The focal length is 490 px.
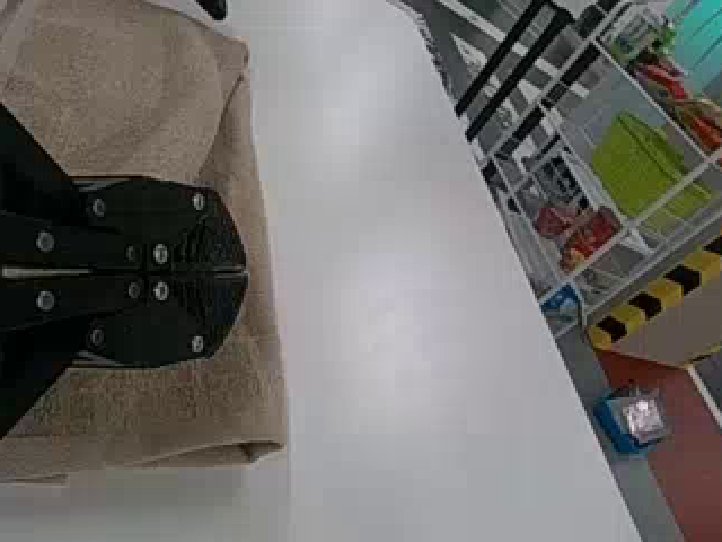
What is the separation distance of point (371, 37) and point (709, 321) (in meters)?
2.173

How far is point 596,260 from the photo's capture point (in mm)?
1475

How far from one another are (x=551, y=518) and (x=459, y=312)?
175 mm

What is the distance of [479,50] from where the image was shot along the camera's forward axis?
4575 mm

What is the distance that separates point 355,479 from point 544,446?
17.7cm

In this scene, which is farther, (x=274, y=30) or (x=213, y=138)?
(x=274, y=30)

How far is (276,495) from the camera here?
0.840ft

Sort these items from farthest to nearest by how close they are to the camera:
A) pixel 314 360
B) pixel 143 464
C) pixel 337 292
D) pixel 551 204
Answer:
pixel 551 204
pixel 337 292
pixel 314 360
pixel 143 464

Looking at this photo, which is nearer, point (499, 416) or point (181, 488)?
point (181, 488)

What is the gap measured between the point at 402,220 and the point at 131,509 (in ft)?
1.083

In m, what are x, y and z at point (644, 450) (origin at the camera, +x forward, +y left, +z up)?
(1.880, -1.153, -0.733)

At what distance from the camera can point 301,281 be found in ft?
1.180

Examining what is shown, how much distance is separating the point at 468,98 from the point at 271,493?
7.363ft

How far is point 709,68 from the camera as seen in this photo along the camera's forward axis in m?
1.916

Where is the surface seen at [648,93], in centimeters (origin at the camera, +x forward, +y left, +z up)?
(143.7, -89.9, 55.5)

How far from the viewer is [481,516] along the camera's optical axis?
307 mm

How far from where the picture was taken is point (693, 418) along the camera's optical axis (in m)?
2.268

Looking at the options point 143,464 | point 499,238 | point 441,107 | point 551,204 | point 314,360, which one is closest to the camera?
point 143,464

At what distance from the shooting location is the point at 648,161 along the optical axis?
4.449 ft

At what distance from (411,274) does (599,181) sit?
1378 millimetres

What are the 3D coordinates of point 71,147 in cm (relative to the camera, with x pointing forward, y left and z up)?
(29.5, 16.4, 7.0)

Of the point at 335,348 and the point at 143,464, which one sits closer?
the point at 143,464

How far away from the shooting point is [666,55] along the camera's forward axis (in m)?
1.561
